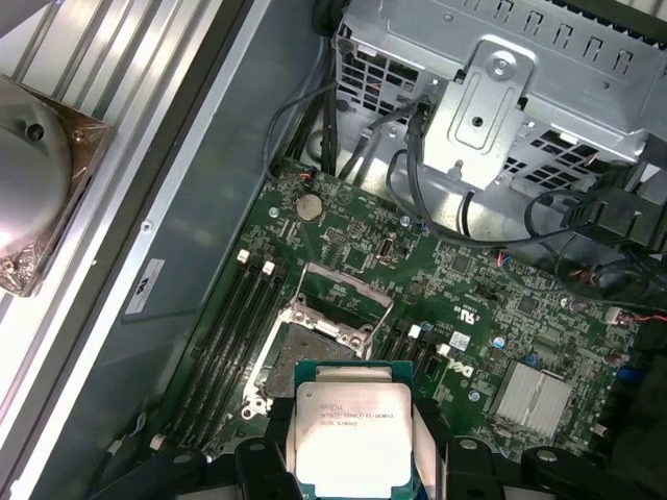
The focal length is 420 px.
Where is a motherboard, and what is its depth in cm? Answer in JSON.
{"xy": [496, 388], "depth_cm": 30.7}
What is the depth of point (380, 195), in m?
0.331
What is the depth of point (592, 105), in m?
0.238
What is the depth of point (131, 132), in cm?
34.6
